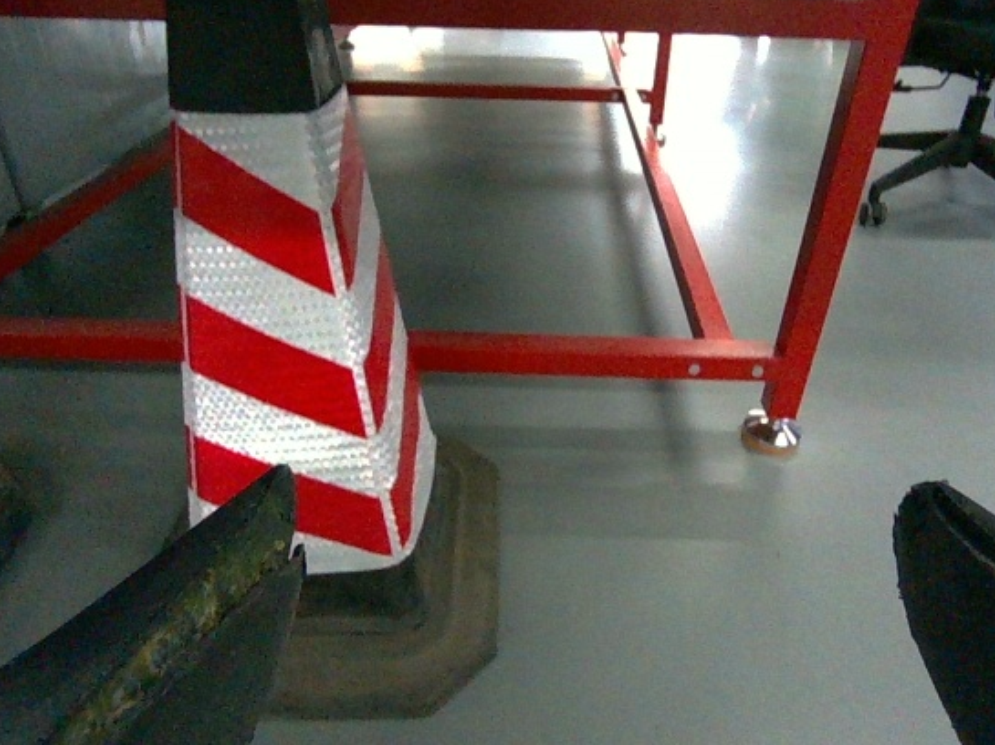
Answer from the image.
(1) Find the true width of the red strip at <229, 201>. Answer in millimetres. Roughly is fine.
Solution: 50 millimeters
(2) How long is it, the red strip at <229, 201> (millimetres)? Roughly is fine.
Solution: 119 millimeters
